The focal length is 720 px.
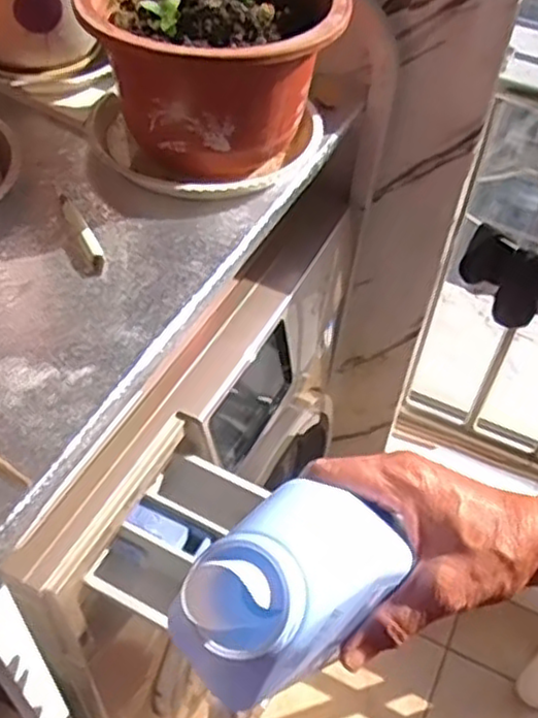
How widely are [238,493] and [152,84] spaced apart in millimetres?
378

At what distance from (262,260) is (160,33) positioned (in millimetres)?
366

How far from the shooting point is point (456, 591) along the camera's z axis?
0.354 m

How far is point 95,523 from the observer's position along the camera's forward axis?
1.970ft

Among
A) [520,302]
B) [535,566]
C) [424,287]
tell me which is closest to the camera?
[535,566]

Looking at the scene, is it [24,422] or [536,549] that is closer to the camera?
[536,549]

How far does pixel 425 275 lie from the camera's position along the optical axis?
1037mm

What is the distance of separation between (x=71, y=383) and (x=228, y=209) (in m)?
0.249

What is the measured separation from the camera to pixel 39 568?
575mm

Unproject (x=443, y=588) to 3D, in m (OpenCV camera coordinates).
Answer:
(0.084, 0.111, 0.353)

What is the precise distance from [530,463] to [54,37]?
1.007 metres

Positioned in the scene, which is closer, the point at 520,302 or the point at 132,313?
the point at 132,313

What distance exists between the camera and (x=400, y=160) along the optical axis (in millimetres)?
901

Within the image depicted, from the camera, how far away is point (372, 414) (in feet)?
4.108

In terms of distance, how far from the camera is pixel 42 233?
2.102ft

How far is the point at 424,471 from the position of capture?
37.0 centimetres

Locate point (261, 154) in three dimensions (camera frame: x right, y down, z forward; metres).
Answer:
(-0.007, -0.194, 0.685)

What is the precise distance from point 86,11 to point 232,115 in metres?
0.144

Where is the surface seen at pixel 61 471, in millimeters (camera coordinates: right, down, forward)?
(-142, 77, 489)

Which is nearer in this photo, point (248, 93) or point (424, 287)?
point (248, 93)

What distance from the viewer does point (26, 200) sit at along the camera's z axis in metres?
0.676

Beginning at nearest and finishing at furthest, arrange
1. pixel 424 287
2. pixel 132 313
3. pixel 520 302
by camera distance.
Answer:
pixel 132 313 < pixel 520 302 < pixel 424 287

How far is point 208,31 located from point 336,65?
224mm
